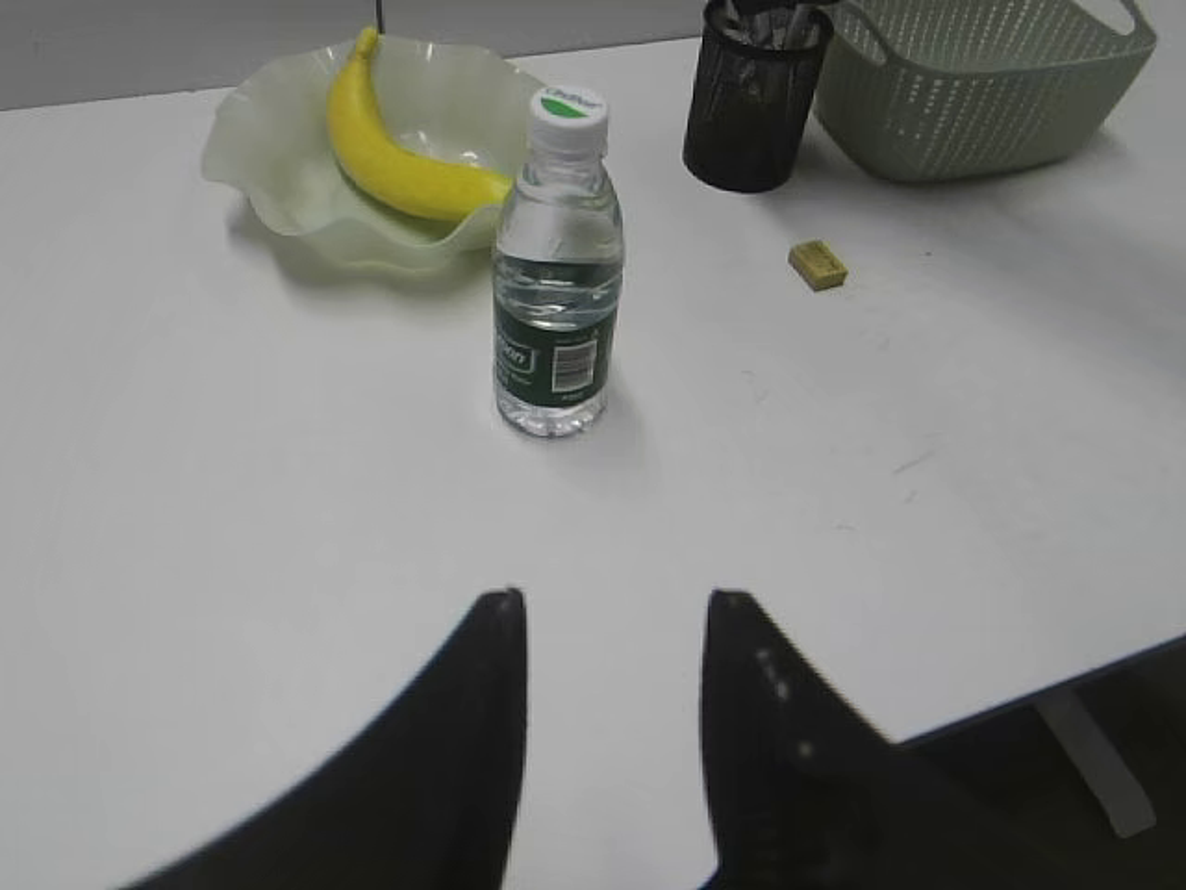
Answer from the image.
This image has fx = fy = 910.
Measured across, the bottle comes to 55 millimetres.
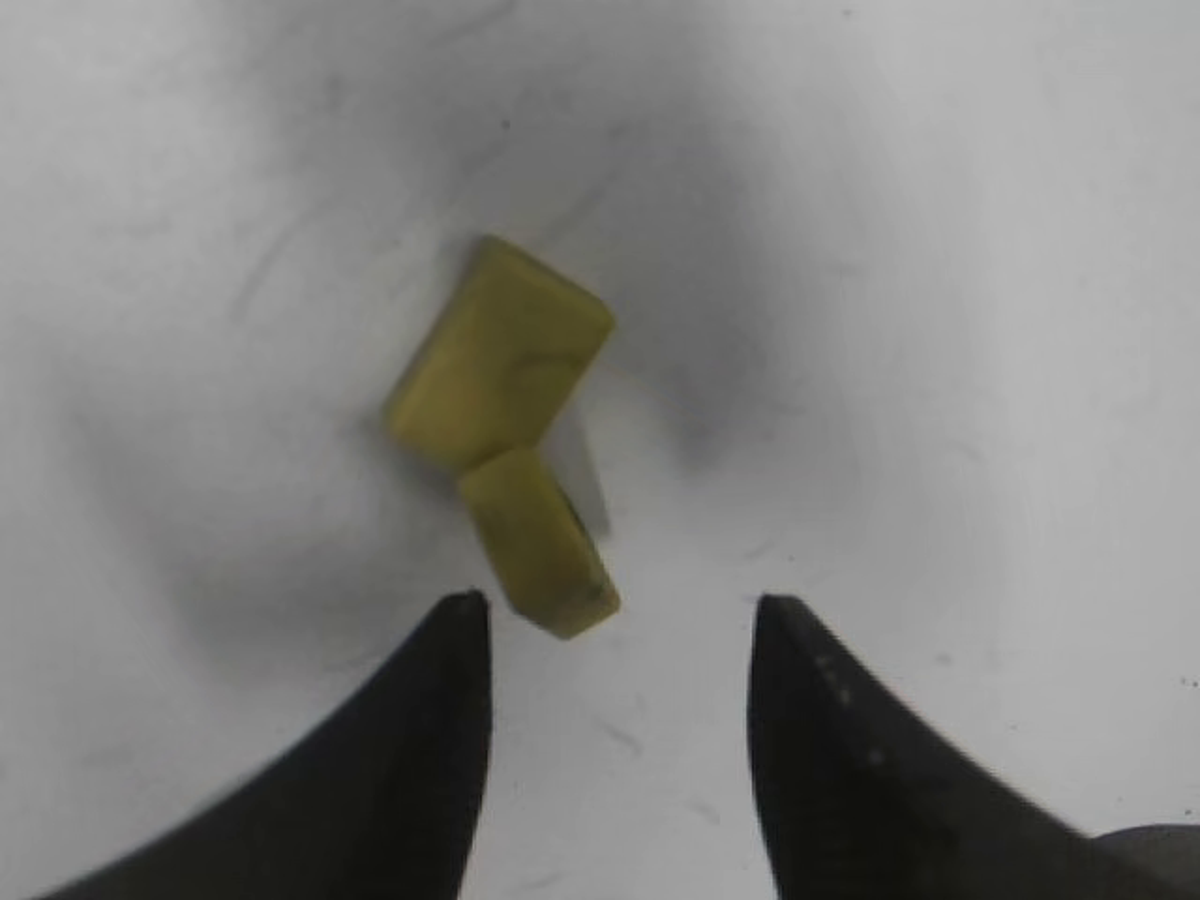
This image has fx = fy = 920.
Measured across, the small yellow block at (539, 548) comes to 14 millimetres.
